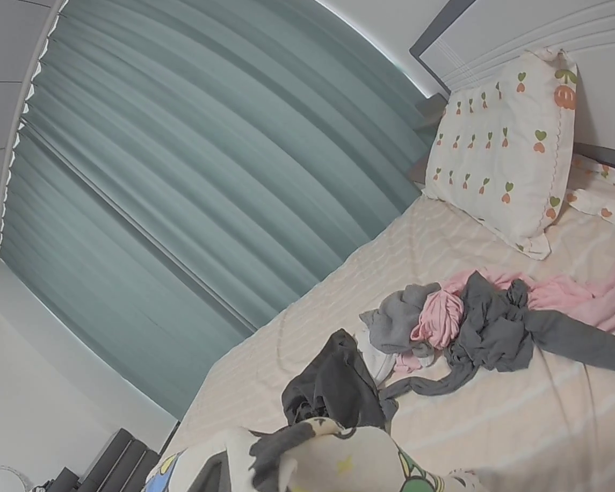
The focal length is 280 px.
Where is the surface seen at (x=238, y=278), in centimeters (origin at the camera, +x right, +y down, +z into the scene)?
(-43.3, 20.1, 173.1)

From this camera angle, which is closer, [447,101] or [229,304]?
[447,101]

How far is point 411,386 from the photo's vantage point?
48.1 cm

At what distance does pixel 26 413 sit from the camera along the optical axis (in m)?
1.38

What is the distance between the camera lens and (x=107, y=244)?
172.2 centimetres

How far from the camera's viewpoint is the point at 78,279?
185.5 cm

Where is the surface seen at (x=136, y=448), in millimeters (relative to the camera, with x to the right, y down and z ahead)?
(-1548, 1886, 1813)

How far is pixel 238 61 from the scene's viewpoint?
52.95 inches

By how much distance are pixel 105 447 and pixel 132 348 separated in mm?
1069

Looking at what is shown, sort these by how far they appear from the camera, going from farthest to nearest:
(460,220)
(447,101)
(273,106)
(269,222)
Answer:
(269,222) → (273,106) → (447,101) → (460,220)

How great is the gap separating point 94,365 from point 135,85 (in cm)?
252.9

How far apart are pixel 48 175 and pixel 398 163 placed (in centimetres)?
243.6

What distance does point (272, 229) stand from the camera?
1615 millimetres

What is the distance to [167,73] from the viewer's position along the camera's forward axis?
1.36m

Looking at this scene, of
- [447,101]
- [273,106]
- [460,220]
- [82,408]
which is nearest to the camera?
[460,220]

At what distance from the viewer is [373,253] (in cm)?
114.7

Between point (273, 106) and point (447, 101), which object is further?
point (273, 106)

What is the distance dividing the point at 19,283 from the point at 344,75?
343.0 cm

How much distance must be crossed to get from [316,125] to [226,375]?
1.39 meters

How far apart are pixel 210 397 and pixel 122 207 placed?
4.527ft

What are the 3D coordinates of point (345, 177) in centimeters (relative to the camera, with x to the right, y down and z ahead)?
(20.1, -35.6, 150.1)

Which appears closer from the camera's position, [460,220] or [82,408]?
[460,220]

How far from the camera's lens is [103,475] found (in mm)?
1408
